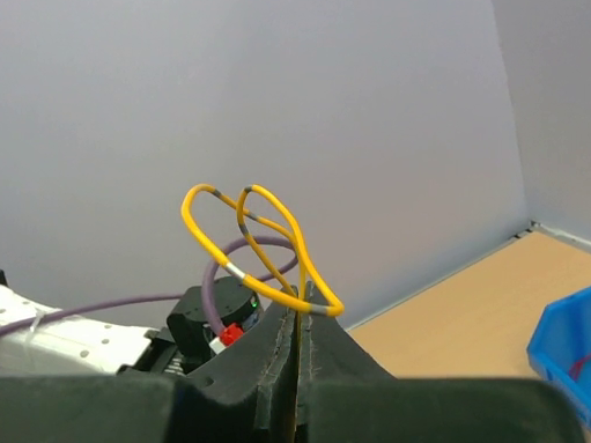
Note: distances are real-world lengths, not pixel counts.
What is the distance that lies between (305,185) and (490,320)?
1.244ft

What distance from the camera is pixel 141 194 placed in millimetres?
718

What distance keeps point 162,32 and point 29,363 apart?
0.470 metres

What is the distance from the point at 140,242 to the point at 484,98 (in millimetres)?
661

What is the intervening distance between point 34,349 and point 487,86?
0.812m

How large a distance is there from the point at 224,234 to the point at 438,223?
41.8cm

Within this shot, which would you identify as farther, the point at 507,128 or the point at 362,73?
the point at 507,128

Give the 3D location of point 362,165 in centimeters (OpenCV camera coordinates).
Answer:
(11.9, -9.8, 80.9)

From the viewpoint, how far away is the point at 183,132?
0.709 m

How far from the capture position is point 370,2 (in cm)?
73.3

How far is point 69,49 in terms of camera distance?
0.638m

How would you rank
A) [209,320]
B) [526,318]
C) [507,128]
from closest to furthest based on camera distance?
1. [209,320]
2. [526,318]
3. [507,128]

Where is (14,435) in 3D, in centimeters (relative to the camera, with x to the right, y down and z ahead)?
(-2.0, 1.5, 3.2)

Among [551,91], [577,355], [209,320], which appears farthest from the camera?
[551,91]

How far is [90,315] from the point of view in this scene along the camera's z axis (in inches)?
29.51

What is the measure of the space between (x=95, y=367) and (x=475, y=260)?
751mm

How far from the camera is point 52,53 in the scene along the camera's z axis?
2.079ft

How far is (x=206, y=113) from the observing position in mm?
711

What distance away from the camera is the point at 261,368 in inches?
3.18

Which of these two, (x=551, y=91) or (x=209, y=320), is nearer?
(x=209, y=320)

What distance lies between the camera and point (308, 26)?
717mm

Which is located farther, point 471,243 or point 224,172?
point 471,243

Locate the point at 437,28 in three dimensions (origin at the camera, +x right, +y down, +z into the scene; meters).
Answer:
(0.244, -0.330, 0.776)
